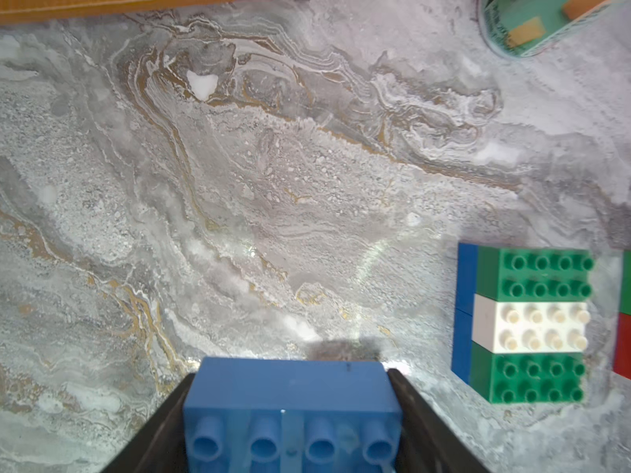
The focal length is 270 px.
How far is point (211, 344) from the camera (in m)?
0.192
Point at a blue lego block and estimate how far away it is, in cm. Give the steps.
Pixel: (278, 416)
Endpoints: (183, 415), (401, 415)
Size in the image = 401 - 183 = 218 px
Real size ≈ 6.0 cm
Distance from the camera = focal length × real size / size in the image = 270 × 6.0 / 218 = 7.4 cm
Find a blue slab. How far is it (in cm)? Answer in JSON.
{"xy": [467, 250], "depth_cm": 19.4}
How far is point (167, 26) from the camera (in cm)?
18.0
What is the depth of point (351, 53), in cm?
19.1
